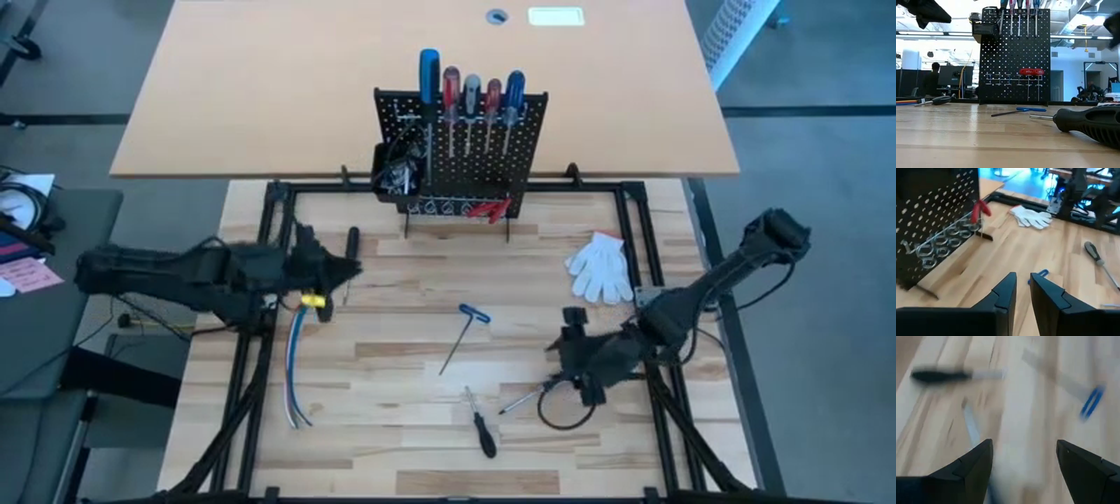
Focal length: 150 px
- measured depth of point (x=1000, y=425) (cm): 24.5
- distance from camera to the silver shaft at (x=971, y=427) (cm): 23.9
- the black-handled screwdriver at (x=937, y=376) depth estimate (cm): 25.7
- point-to-point distance point (x=917, y=441)–the black-handled screwdriver at (x=937, y=376) (cm): 11.1
- point (x=1033, y=375) farther than point (x=898, y=406) by (cm): 4.8
